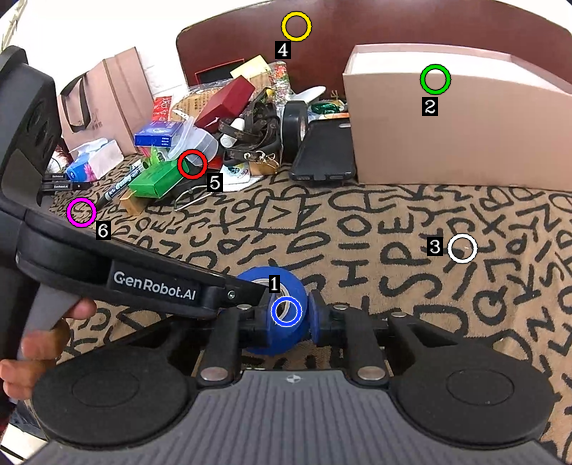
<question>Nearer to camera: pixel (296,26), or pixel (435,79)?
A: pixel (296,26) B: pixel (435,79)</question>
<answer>B</answer>
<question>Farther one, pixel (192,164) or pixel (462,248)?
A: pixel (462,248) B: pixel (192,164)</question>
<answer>B</answer>
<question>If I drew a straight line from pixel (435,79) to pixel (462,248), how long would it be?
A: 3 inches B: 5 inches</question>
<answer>B</answer>
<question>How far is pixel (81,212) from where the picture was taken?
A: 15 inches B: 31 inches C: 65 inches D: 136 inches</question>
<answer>A</answer>
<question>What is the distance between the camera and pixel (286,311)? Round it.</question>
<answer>5 inches</answer>
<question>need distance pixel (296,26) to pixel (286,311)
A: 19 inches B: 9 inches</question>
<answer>A</answer>
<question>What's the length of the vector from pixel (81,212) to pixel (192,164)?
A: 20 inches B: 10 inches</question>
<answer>B</answer>
